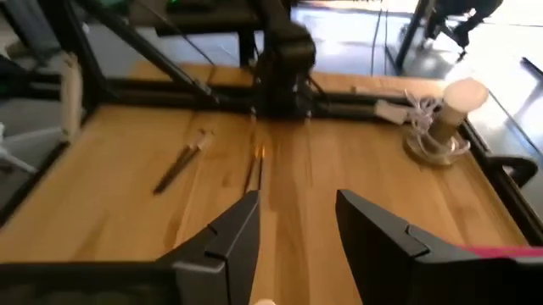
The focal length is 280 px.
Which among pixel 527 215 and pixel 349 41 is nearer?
pixel 527 215

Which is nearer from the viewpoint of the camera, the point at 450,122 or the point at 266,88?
the point at 450,122

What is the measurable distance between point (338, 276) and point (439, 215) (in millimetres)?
193

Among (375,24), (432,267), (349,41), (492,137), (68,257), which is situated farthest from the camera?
(375,24)

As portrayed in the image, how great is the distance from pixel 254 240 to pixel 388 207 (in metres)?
0.376

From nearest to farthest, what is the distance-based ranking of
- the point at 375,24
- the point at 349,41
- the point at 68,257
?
the point at 68,257 < the point at 349,41 < the point at 375,24

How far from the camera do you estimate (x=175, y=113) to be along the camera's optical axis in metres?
0.540

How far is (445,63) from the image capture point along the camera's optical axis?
8.416 ft

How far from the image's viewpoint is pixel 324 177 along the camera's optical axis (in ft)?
1.478

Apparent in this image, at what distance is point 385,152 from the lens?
0.500 m

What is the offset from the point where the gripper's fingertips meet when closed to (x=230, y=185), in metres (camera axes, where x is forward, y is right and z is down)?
(0.319, -0.083, 0.034)

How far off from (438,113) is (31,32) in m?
2.862

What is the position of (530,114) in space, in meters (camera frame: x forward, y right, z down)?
(2.085, 1.944, -0.285)

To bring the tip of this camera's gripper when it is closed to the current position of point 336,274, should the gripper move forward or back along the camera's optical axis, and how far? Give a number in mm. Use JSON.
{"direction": "forward", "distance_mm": 234}

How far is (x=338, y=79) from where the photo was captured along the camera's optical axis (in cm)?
64.8

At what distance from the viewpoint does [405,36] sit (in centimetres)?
229.1

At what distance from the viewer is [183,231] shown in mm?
371

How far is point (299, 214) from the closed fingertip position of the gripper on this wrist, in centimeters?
30.0

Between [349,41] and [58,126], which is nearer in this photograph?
[58,126]

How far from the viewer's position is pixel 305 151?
1.607 ft

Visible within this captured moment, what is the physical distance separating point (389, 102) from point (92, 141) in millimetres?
570

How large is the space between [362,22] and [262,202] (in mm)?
3347

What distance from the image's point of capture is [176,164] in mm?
448

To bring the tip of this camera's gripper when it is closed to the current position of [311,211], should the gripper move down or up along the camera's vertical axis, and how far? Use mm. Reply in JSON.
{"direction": "down", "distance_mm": 69}

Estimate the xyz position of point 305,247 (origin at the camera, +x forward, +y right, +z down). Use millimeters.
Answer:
(365, 37, 128)

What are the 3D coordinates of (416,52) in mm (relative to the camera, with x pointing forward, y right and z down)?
(2690, 1372, -986)

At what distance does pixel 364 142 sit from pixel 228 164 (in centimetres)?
25.3
